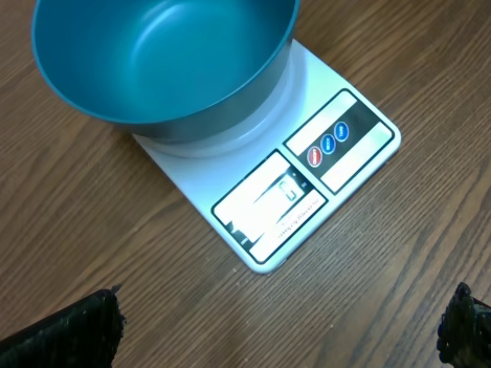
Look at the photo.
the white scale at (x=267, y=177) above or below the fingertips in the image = above
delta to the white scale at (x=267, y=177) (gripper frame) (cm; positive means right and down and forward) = -1.5, 3.1, 15.9
